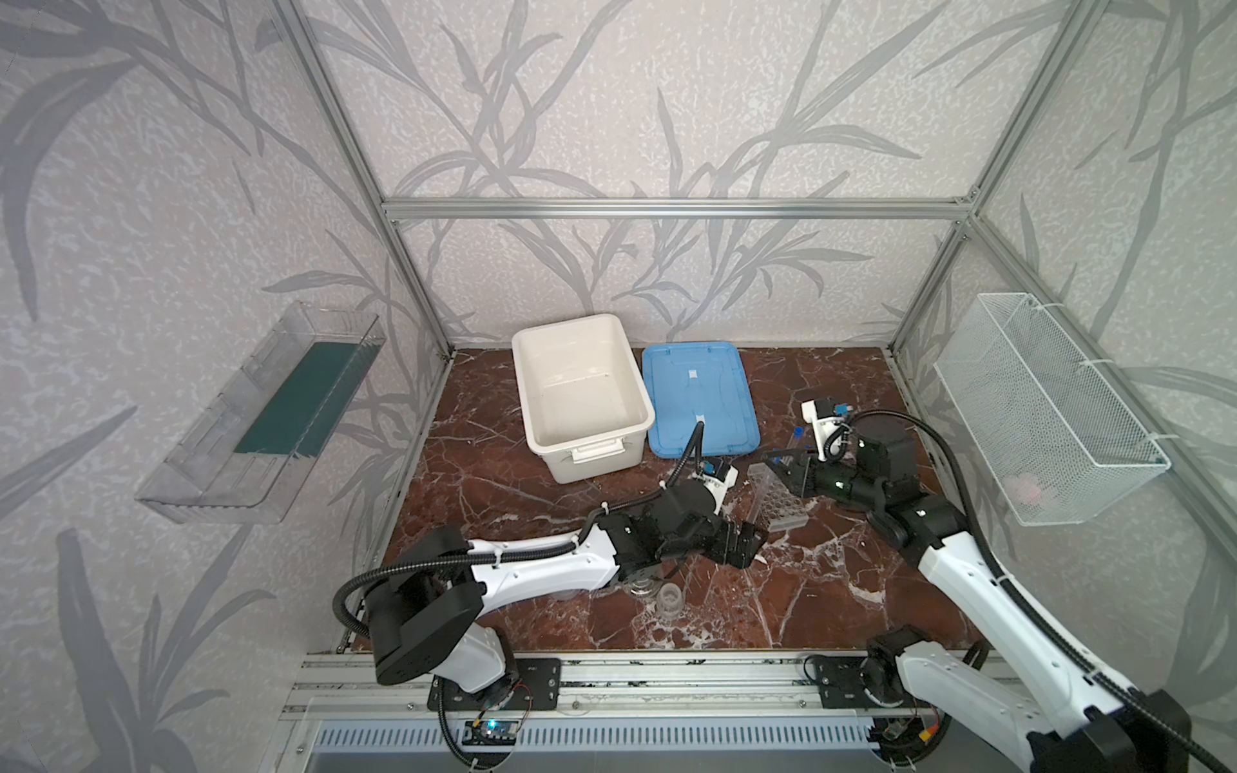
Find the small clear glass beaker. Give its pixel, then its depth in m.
(670, 607), 0.824 m
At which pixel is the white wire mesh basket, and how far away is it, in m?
(1057, 436), 0.645 m
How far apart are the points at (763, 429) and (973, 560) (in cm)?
58.2
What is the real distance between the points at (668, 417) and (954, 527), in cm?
62.9
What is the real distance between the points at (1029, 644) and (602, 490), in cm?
70.2
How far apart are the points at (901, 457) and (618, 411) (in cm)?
64.6
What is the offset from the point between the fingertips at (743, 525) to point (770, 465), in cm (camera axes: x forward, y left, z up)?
-2.8, -3.7, 10.4
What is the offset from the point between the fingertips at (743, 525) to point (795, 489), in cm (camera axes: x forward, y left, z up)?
-10.5, -5.4, 8.3
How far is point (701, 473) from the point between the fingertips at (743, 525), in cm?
15.0
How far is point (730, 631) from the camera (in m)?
0.809
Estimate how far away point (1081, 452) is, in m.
0.612
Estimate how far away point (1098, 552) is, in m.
0.727
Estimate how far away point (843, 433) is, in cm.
68.1
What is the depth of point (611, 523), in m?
0.607
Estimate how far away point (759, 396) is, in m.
1.130
